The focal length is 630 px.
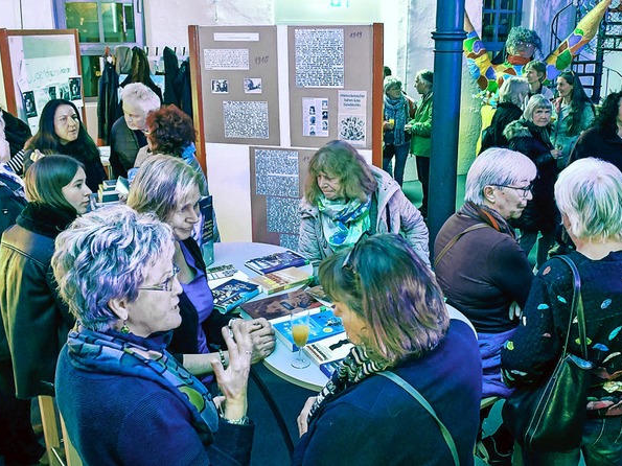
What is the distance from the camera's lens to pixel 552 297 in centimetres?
195

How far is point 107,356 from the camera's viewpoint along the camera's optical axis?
4.78 feet

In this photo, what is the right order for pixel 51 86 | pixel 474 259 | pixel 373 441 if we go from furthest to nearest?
1. pixel 51 86
2. pixel 474 259
3. pixel 373 441

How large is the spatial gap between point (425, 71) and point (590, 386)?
4956 millimetres

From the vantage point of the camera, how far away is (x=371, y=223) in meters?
3.21

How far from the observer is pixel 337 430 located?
1.43 metres

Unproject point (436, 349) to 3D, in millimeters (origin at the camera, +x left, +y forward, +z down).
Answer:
(-302, 1518, 281)

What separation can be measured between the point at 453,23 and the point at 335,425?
2.80 meters

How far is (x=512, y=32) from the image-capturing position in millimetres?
7300

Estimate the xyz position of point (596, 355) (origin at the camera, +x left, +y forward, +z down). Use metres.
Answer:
(-0.89, 1.96, 0.38)

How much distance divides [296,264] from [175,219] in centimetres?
98

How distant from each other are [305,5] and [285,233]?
415 cm

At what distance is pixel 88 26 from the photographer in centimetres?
689

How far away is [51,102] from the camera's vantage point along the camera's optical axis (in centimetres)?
417

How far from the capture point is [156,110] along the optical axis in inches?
162

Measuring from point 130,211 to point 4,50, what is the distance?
4059mm

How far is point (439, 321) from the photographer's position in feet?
5.05

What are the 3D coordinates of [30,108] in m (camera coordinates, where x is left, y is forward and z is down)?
(2.36, 5.37, -1.05)

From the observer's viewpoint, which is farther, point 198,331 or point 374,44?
point 374,44

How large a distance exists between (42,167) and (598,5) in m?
6.70

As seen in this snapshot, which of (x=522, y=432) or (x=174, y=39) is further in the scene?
(x=174, y=39)

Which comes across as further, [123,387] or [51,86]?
[51,86]

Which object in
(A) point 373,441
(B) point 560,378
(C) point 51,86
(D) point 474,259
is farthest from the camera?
(C) point 51,86
